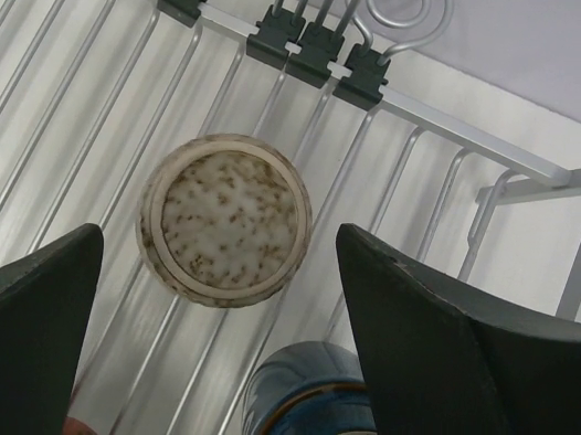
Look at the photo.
Left/right direction to push the dark blue cup at (313, 391) to the beige cup at (221, 220): left.
In image terms, the vertical direction the dark blue cup at (313, 391) must move to reach the beige cup at (221, 220) is up.
